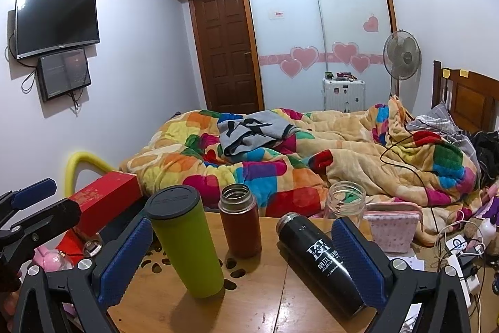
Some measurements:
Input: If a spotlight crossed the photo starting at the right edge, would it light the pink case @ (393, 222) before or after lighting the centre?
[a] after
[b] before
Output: b
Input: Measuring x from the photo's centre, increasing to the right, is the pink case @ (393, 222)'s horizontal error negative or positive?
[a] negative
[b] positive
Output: b
